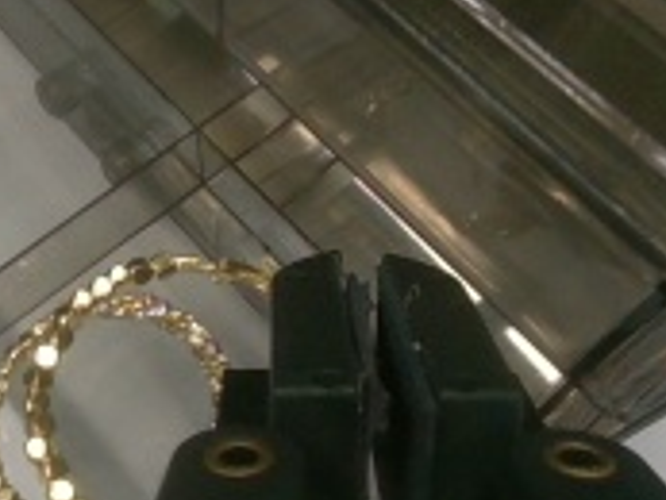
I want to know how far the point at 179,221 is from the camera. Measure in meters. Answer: About 0.197 m from the camera.
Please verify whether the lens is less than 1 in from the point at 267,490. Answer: no
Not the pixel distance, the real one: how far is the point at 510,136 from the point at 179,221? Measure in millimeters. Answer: Best guess: 127 mm.
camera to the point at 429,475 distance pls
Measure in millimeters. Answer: About 75 mm.
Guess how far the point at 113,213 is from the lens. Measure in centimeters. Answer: Looks like 19.6 cm.
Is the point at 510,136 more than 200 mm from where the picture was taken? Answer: no
